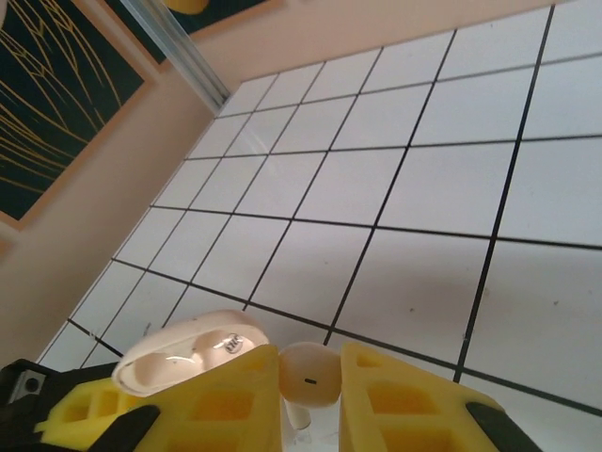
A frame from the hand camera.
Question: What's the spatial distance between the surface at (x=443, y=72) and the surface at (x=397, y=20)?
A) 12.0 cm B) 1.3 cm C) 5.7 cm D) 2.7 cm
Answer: A

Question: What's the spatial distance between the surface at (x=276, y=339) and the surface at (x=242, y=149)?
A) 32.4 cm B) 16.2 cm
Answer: A

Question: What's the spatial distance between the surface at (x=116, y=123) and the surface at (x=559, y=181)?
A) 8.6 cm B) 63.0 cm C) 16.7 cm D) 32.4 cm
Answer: B

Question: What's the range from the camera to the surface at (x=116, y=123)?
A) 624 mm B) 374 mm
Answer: A

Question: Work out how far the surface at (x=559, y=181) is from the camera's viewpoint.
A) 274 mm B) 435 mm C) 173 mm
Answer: A

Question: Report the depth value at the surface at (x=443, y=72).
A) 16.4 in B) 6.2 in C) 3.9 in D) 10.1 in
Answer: A

